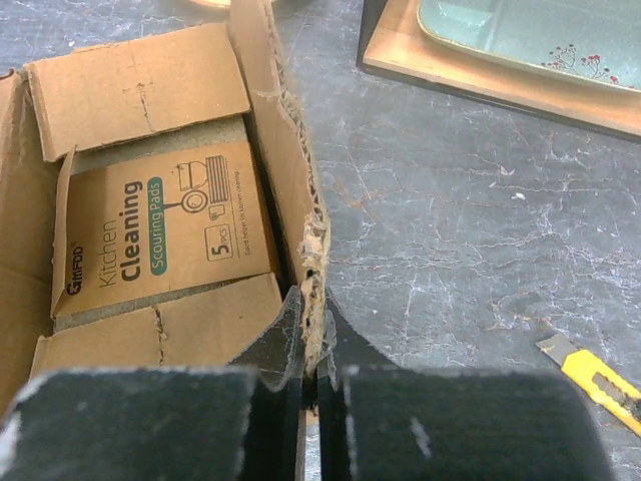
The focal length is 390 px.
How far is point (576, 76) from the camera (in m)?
0.324
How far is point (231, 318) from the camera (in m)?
0.156
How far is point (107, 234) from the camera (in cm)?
18.1
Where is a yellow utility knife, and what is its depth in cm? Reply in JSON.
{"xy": [606, 388], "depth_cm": 25.5}
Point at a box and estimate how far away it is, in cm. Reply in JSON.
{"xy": [30, 165], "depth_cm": 18.7}
